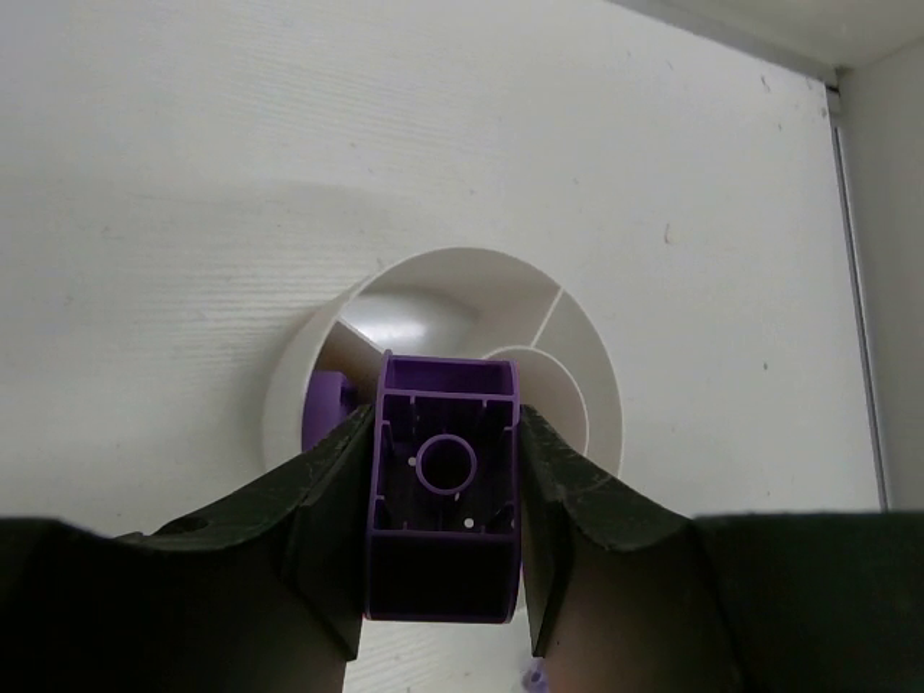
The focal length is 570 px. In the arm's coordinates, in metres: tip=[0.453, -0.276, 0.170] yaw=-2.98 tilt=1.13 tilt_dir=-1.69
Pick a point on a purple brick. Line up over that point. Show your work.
Purple brick: pixel (445, 498)
Where the gripper would land: (444, 416)
Offset right in the image: about -0.011 m
Offset up in the image: about -0.019 m
Image right, in the arm's axes = (cos(yaw), sin(yaw)) = (cos(-2.98), sin(-2.98)) = (-0.987, -0.161)
Image up, in the arm's axes = (-sin(yaw), cos(yaw)) = (0.161, -0.987)
Move = offset right * image right + offset up * image up = -0.011 * (-0.987, -0.161) + (-0.019) * (0.161, -0.987) = (0.008, 0.021) m
Target = tip + move = (0.453, -0.276) + (0.008, 0.021) = (0.461, -0.255) m
Length of the move = sqrt(0.008^2 + 0.021^2) = 0.022 m
Lined up to begin with (within 0.02 m)? 0.022 >= 0.02, so no
